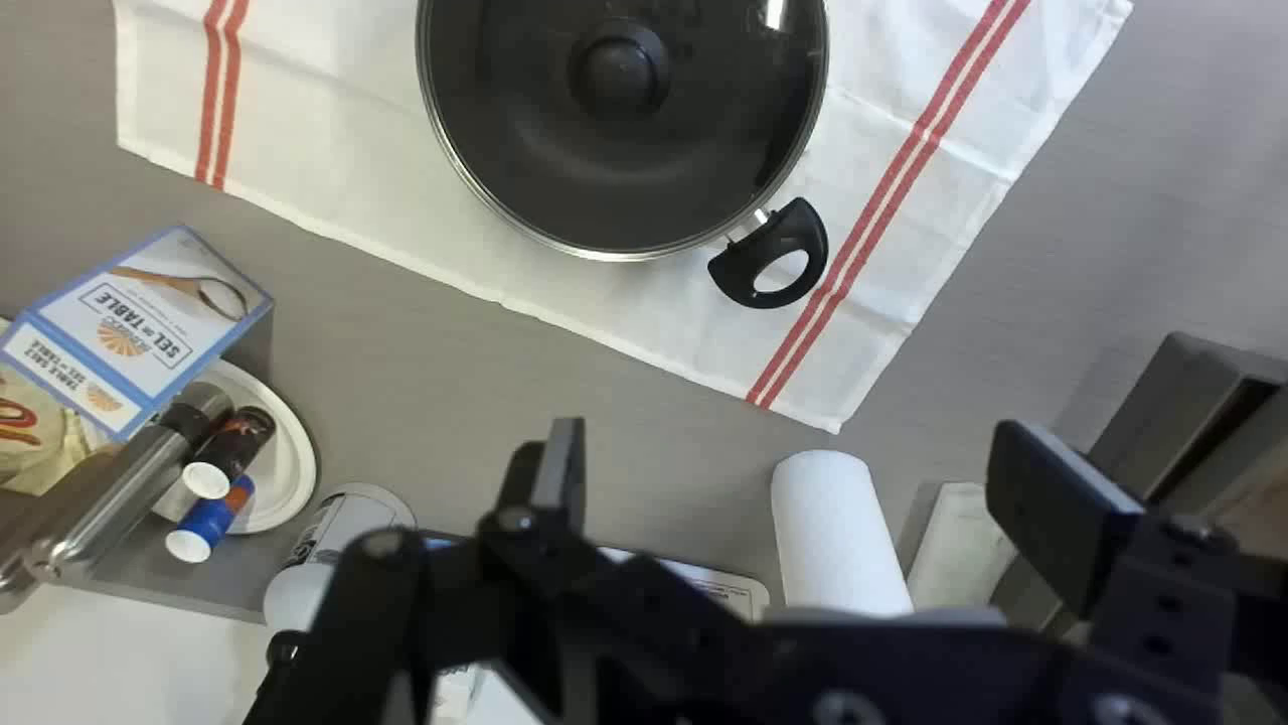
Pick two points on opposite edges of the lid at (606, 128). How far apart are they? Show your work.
True size ≈ 23.6 cm
Edge pixels: (438, 128), (810, 128)
Size in pixels = 810 − 438 = 372 px
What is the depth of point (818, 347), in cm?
63.5
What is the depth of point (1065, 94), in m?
0.52
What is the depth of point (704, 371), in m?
0.65
